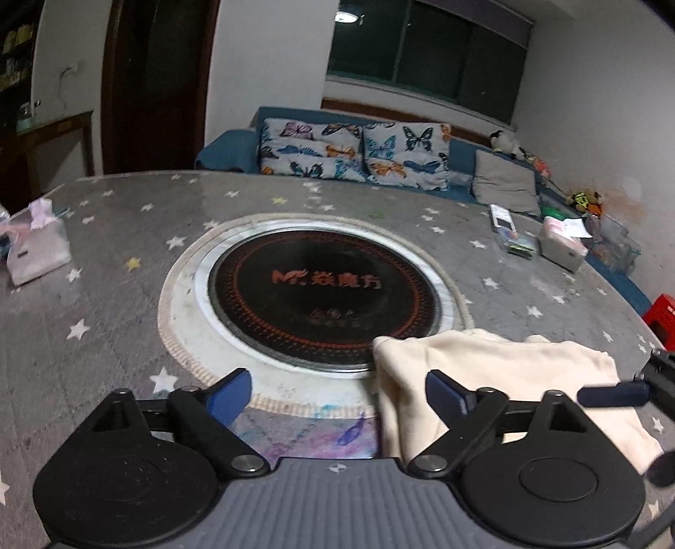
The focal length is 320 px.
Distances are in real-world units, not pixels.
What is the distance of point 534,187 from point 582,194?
432 mm

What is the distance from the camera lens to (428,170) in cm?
191.6

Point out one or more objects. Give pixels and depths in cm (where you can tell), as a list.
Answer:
- folded cream garment (506,371): 21.9 cm
- tissue pack (38,245)
- white box (563,245): 46.6 cm
- black cooktop disc (325,291): 30.7 cm
- small packet (517,243): 46.8 cm

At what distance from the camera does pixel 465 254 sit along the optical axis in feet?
1.40

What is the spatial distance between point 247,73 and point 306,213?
186.5 centimetres

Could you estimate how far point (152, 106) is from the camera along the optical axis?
1.80m

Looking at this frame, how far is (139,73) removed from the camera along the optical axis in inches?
63.41

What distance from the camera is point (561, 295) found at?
1.277 feet

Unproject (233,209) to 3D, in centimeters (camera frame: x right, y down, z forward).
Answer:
(-15.3, -12.5, 42.3)

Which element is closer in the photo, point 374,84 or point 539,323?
point 539,323

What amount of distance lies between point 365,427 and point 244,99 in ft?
7.11

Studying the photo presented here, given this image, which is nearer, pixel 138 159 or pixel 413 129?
pixel 413 129

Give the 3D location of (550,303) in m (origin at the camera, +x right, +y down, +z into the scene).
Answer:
(0.291, 0.009, 0.363)

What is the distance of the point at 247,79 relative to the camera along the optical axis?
1639 millimetres

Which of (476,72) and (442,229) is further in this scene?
(476,72)

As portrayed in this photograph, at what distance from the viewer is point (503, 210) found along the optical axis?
63.4 cm

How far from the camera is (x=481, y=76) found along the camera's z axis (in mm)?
2324

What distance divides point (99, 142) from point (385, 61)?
8.135ft
